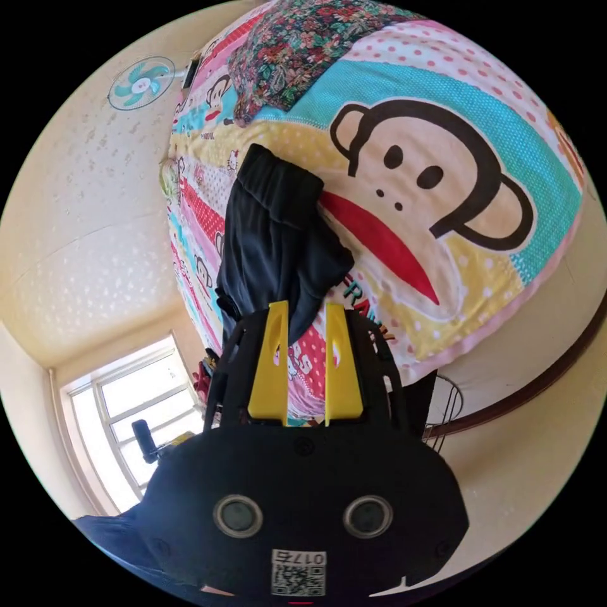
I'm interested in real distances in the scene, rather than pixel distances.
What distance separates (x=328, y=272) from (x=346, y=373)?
16.6cm

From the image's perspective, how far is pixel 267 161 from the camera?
0.19 m

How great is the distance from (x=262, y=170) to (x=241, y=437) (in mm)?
279

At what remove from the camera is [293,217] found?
197 mm

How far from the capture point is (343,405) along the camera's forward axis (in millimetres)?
62

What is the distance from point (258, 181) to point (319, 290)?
177 millimetres

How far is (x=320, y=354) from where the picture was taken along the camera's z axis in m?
0.31

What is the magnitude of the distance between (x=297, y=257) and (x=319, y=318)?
0.349 ft

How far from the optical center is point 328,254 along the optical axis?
0.21 metres

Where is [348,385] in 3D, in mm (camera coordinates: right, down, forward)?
(18, 31, 69)

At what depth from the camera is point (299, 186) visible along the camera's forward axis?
18.5cm

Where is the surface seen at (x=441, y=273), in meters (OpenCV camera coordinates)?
(0.132, -0.036, 0.142)

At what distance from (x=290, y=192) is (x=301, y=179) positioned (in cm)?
2.2

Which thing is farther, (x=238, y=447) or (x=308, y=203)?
(x=308, y=203)

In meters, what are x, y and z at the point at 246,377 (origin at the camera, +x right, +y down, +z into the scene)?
(-0.026, 0.029, 0.070)

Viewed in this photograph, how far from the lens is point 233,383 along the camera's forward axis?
0.07 meters

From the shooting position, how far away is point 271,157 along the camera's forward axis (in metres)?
0.19

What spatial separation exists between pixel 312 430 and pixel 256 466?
0.067 ft

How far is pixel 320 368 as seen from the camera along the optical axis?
0.33m
